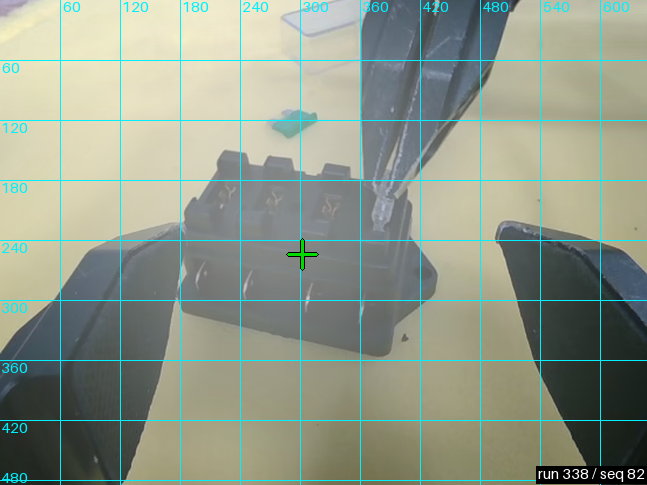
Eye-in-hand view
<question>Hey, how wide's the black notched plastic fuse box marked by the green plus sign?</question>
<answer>The black notched plastic fuse box marked by the green plus sign has a width of 2.0 inches.</answer>
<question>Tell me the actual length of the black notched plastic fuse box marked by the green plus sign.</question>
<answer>The true length of the black notched plastic fuse box marked by the green plus sign, not its pixel size, is 3.0 inches.</answer>
